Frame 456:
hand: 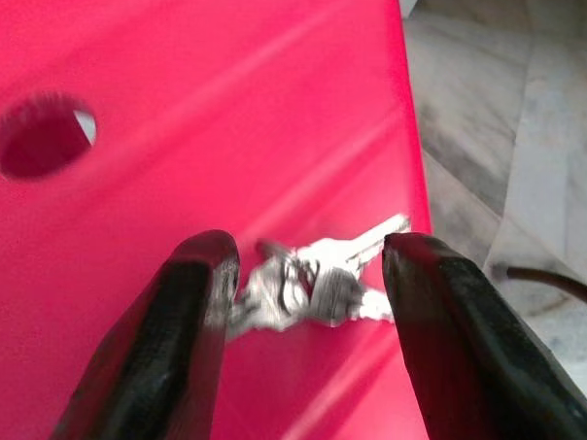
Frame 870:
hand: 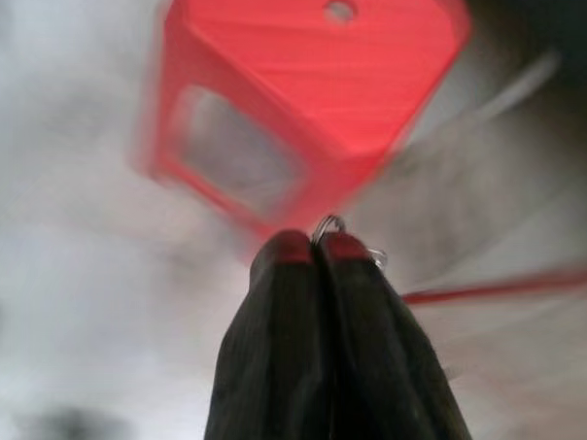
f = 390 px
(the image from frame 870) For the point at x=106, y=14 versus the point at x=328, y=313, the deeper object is the point at x=106, y=14.
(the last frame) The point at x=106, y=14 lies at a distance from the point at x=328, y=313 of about 96.5 cm.
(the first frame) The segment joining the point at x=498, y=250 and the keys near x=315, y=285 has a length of 63.7 cm.
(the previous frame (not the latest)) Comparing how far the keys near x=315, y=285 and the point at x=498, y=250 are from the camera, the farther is the point at x=498, y=250.
